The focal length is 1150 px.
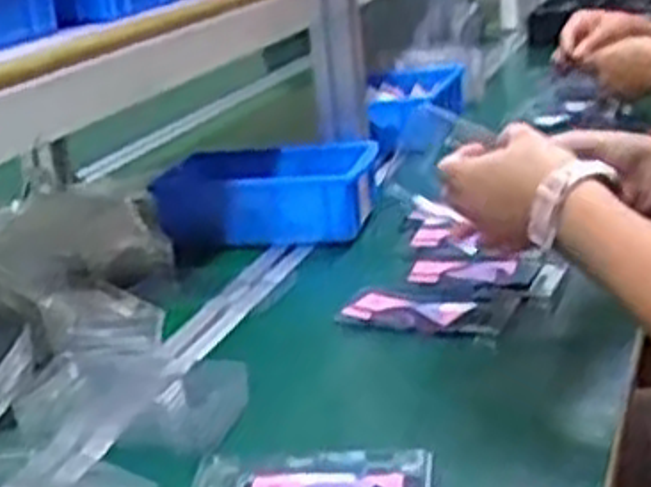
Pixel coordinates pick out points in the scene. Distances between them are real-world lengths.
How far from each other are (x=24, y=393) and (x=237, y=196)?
1.140 feet

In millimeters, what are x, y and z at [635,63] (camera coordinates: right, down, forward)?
(372, -215, 1393)

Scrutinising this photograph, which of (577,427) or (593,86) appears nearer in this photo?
(577,427)

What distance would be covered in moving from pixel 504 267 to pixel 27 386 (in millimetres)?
372

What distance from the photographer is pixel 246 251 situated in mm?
1022

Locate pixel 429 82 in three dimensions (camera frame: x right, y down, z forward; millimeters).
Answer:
(127, -196, 1420)

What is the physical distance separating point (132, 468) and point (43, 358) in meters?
0.141

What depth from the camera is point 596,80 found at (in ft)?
4.777

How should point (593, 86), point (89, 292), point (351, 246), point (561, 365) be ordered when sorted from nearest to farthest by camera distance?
point (561, 365) → point (89, 292) → point (351, 246) → point (593, 86)

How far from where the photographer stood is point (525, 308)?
84.0cm

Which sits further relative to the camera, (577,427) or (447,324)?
(447,324)

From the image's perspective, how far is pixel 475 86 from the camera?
1461mm

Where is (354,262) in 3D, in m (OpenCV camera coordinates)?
(0.025, 0.016, 0.985)

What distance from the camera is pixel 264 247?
1.025 meters

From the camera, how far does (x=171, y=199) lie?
1047 millimetres

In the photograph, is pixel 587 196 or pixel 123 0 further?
pixel 123 0

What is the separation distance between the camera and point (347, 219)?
101.5 centimetres

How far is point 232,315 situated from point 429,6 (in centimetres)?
80.9

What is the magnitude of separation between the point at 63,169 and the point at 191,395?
0.638 m

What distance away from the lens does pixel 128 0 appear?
0.837m

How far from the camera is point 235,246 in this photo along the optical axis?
102.4 cm

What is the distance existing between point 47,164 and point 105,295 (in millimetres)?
419

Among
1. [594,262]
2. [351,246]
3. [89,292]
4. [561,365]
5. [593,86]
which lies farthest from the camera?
[593,86]
